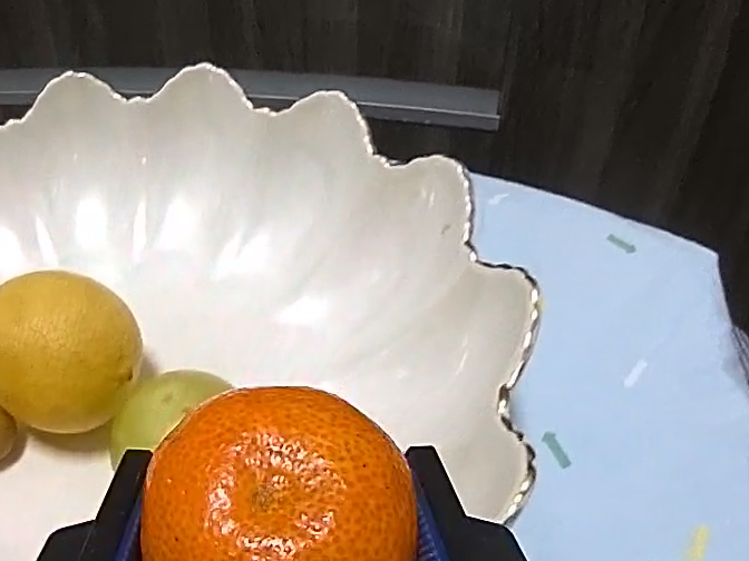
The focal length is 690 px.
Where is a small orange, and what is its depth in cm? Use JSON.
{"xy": [276, 537], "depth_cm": 8.6}
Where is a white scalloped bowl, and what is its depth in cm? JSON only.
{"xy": [264, 245], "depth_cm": 28.7}
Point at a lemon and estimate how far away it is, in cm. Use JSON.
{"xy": [54, 341], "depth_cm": 21.0}
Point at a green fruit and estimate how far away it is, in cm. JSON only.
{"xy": [153, 405], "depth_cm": 19.8}
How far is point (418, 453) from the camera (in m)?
0.110
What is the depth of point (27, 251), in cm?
29.7
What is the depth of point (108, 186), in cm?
30.3
